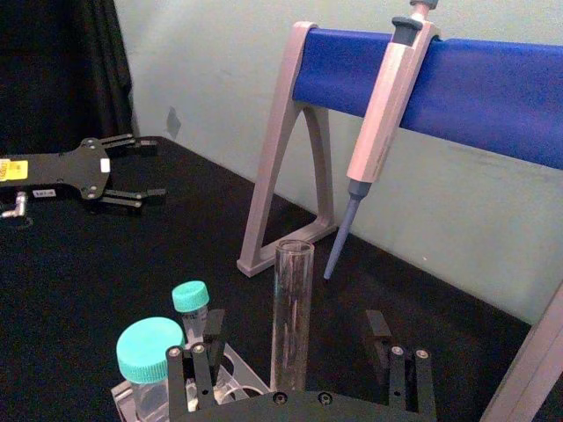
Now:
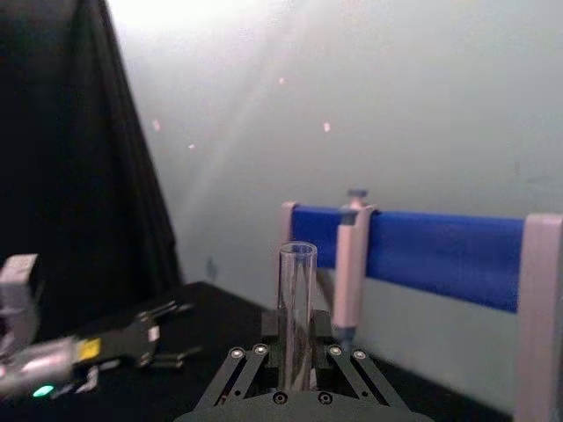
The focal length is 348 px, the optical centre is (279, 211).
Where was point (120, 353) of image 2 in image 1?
[57, 182]
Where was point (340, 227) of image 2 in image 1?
[390, 46]
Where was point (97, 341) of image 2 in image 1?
[25, 163]
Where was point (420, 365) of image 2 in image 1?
[400, 247]
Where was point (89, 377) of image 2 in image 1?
[16, 203]
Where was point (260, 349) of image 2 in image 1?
on the gripper
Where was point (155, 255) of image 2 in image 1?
[104, 97]
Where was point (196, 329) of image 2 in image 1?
[152, 183]
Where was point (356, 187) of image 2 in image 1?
[387, 27]
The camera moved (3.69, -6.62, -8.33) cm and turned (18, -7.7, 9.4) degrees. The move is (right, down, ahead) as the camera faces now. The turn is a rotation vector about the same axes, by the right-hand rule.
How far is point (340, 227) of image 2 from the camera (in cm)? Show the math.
Same point in image 1: (390, 46)
Lens distortion: small
With the camera's turn undone = (390, 46) rotated by (-18, 7.7, -9.4) degrees = (411, 143)
Shift in y = 143 - 227 = -84 px
Pixels from centre = 143 - 211 = -68 px
Depth = (focal length · move down - pixels from centre · move ahead) / shift = (348 · (-6.62) - (-68) · (-8.33)) / (-84) = (-2303.76 - 566.44) / (-84) = -2870.2 / (-84) = 34.2 cm
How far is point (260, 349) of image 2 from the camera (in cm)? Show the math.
Same point in image 1: it moves with the camera, so can't triangulate
Estimated depth ≈ 13.8 cm
